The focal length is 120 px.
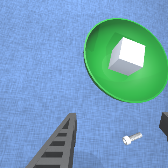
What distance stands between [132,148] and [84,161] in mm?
101

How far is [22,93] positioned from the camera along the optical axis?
0.22 meters

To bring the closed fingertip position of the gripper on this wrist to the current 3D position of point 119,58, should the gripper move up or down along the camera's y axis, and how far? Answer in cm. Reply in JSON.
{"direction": "up", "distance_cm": 7.7}

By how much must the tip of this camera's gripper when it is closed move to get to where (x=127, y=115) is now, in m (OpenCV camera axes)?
(0.066, 0.039, 0.160)

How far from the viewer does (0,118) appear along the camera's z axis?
0.20 meters

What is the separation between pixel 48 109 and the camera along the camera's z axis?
22.3 centimetres

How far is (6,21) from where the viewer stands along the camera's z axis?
0.828 ft

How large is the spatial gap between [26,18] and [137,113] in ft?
1.09

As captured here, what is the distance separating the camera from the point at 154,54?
269 millimetres

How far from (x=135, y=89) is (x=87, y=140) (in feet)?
0.48

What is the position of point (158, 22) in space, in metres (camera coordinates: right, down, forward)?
(0.228, -0.189, 0.361)

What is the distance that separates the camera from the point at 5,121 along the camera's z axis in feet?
0.66

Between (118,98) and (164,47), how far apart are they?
0.26m

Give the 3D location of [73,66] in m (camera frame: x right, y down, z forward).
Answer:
(-0.024, -0.040, 0.259)

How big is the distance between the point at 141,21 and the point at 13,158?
1.452 feet

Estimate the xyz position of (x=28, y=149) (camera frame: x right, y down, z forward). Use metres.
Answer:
(-0.094, 0.111, 0.199)

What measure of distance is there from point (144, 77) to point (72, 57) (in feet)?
0.56

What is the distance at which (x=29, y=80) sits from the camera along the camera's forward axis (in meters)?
0.23

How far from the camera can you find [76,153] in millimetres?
213

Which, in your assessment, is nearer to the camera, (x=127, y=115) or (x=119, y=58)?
(x=119, y=58)

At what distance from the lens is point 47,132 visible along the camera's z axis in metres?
0.21
